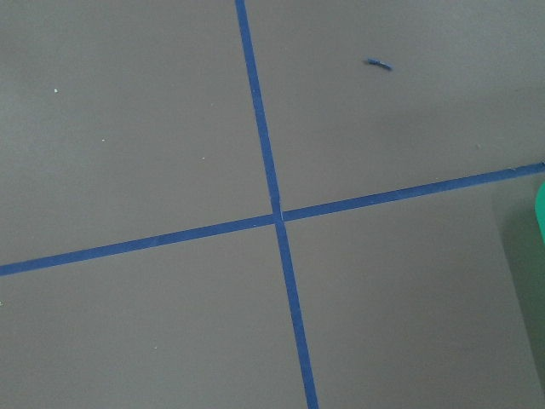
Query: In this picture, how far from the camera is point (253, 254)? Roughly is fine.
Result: The depth of point (253, 254) is 388 mm.
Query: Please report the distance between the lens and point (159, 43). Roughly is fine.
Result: The z-distance from the camera to point (159, 43) is 415 mm.
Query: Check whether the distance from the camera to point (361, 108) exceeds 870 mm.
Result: No.
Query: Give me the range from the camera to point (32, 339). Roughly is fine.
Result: The depth of point (32, 339) is 382 mm.
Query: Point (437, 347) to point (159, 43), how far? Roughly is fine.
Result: In the real scene, point (437, 347) and point (159, 43) are separated by 413 mm, point to point.
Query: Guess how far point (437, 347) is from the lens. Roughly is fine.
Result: The camera is separated from point (437, 347) by 374 mm.
